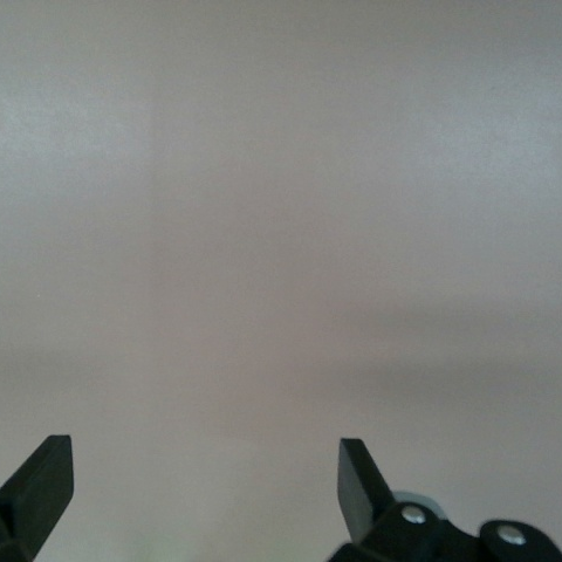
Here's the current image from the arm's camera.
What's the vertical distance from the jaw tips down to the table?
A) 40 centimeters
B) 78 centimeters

A

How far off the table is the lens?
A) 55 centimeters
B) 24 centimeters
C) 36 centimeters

A

